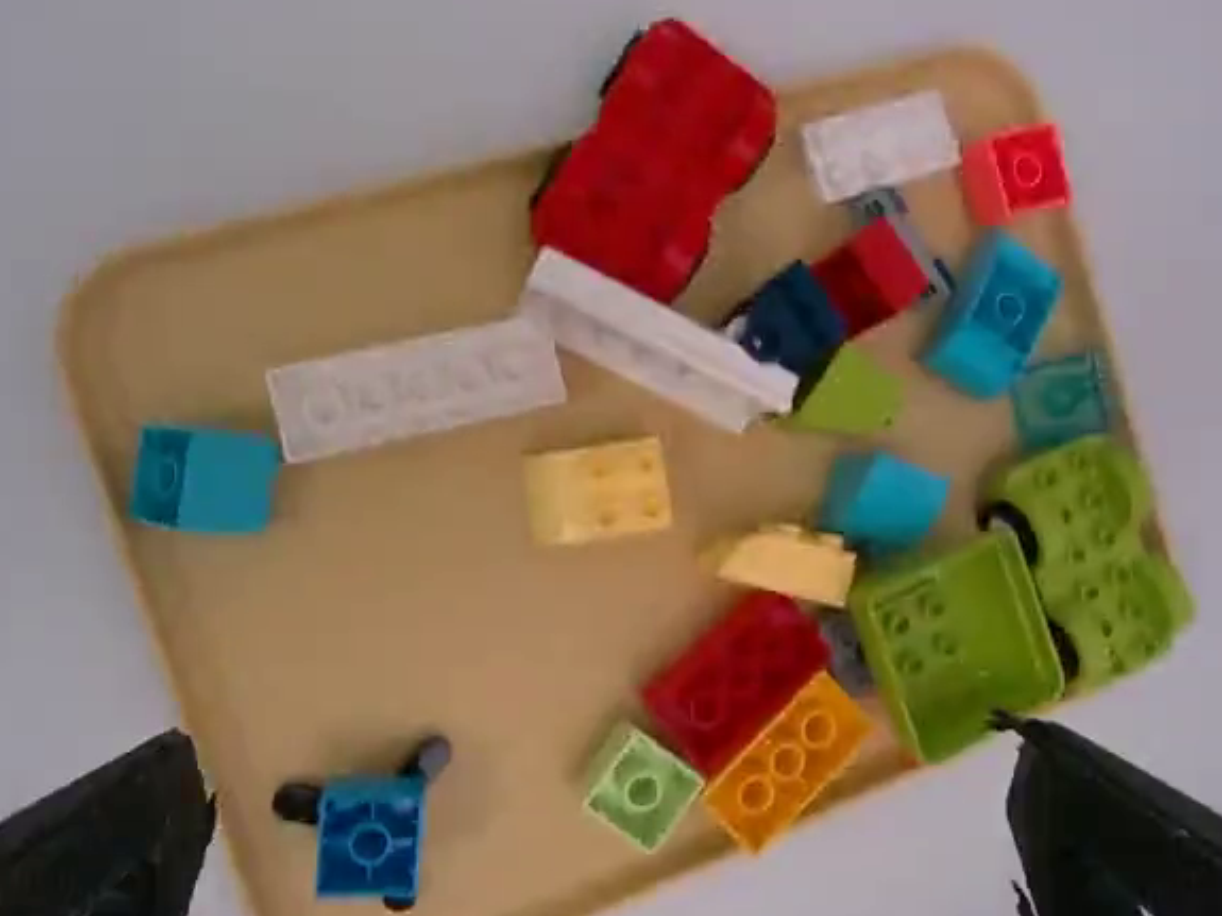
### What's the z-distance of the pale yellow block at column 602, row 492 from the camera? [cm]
28.7

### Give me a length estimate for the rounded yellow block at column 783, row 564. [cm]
4.7

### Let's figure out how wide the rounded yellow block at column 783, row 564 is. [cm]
2.3

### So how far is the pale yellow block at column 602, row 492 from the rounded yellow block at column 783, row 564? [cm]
6.7

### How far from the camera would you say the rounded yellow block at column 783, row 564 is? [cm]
28.7

